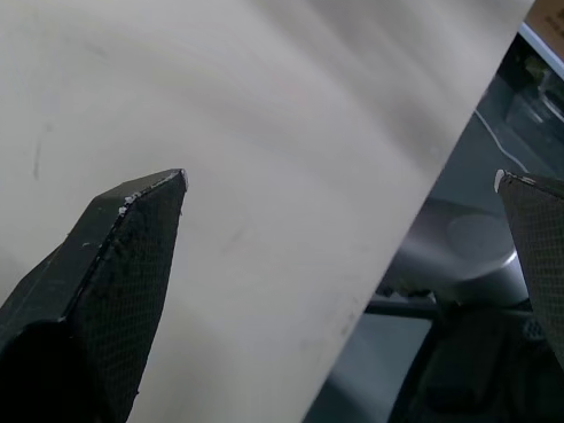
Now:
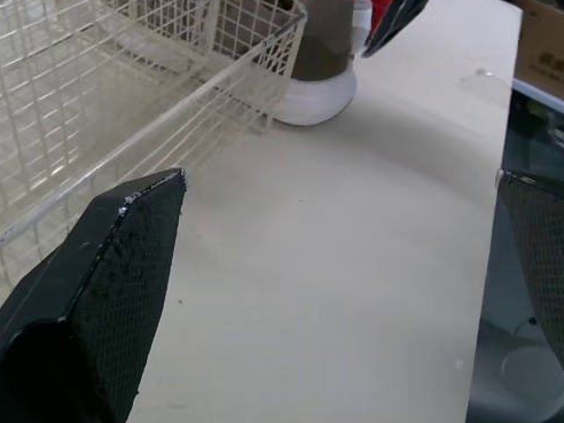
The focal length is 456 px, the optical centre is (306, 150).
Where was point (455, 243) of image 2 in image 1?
[463, 50]
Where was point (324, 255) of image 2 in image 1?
out of view
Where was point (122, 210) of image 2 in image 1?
on the gripper
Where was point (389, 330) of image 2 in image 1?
[370, 86]
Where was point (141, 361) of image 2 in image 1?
on the gripper
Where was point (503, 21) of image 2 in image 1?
out of view
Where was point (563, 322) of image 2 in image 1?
on the gripper
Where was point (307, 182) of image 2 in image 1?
out of view
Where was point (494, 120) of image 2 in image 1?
out of view
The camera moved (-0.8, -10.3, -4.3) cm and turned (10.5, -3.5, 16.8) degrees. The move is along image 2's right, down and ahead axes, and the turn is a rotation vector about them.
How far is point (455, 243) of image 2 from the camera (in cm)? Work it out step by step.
Match in image 1: (463, 50)
Lens distortion: small
Corrected for the turn = (463, 50) rotated by (-10.5, 3.5, -16.8) degrees = (465, 88)
Disparity in y = 88 - 243 = -155 px
Pixels from centre = 88 - 150 = -62 px
Depth = (focal length × move down - pixels from centre × move ahead) / disparity = (456 × (-10.3) - (-62) × (-4.3)) / (-155) = (-4696.8 - 266.6) / (-155) = -4963.4 / (-155) = 32.0 cm
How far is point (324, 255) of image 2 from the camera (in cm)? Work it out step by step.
Match in image 1: out of view, so can't triangulate
Depth ≈ 28.3 cm
